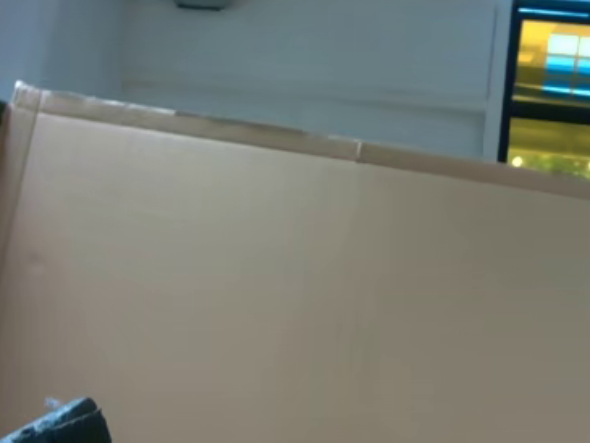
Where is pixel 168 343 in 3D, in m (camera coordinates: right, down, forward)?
(-0.174, 0.173, 0.771)

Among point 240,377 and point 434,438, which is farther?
point 240,377

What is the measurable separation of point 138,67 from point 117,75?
5.20 inches

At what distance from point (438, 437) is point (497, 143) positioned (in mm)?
2111

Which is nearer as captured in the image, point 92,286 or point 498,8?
point 92,286

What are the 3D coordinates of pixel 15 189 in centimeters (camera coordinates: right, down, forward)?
(-39.8, -4.4, 83.1)

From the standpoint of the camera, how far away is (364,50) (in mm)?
2763

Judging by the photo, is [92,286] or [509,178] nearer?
[509,178]

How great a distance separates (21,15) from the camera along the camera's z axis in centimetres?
267.9

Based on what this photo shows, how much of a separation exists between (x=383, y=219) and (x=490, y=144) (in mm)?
1996

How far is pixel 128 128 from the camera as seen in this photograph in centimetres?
83.4

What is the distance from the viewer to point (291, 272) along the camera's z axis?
0.762 m

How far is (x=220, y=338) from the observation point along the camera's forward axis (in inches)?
29.97

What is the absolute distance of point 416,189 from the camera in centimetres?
75.9

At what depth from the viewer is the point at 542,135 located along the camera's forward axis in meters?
2.569

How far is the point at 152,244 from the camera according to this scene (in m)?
0.798

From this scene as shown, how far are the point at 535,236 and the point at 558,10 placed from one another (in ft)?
7.935

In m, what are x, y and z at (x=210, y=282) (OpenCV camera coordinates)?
(-0.116, 0.087, 0.776)

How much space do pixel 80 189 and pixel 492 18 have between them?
2.485 meters

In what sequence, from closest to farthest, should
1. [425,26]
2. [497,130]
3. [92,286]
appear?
[92,286], [497,130], [425,26]

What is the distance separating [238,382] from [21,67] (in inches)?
96.21

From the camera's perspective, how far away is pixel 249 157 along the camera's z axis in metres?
0.801

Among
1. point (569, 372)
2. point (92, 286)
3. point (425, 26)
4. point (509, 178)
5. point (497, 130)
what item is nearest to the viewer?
point (569, 372)
